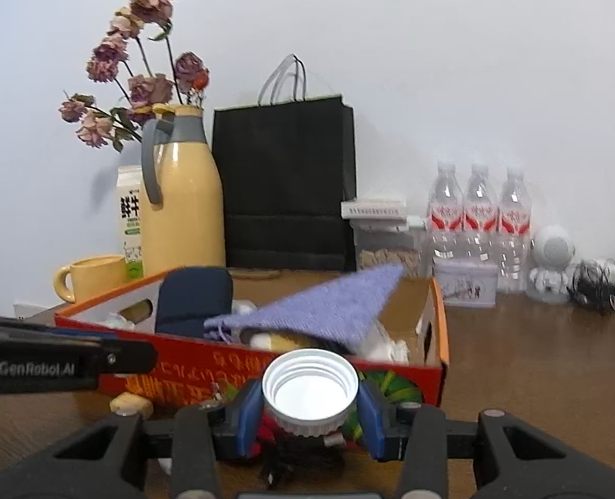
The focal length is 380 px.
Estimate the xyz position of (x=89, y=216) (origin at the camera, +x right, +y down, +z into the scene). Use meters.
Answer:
(-0.584, -0.104, 0.915)

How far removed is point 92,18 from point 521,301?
126.7 centimetres

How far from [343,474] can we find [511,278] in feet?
1.750

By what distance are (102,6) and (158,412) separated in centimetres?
110.6

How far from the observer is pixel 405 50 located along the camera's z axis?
25.23 inches

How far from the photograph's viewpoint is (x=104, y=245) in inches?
35.90

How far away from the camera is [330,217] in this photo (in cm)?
60.9

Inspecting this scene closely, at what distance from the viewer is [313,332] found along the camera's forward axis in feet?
0.782

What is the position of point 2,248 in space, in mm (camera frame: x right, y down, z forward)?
(-1113, -44, 1079)

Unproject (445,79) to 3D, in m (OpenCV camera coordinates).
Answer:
(0.250, -0.322, 0.630)

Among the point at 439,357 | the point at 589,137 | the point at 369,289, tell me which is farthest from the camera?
the point at 589,137

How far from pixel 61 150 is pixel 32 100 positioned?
0.268 meters

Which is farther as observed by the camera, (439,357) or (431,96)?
(431,96)

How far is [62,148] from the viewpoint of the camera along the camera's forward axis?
3.011 feet

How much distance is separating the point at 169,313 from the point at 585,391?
393 millimetres

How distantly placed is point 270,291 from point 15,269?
45.55 inches

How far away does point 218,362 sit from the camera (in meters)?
0.237

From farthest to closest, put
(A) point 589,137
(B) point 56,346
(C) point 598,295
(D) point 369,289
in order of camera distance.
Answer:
(A) point 589,137, (C) point 598,295, (D) point 369,289, (B) point 56,346

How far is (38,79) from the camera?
92.0 centimetres

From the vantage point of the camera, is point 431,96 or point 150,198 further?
point 431,96

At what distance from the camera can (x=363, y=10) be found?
647mm

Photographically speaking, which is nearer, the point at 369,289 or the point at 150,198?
the point at 369,289

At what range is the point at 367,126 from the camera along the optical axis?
2.253 feet
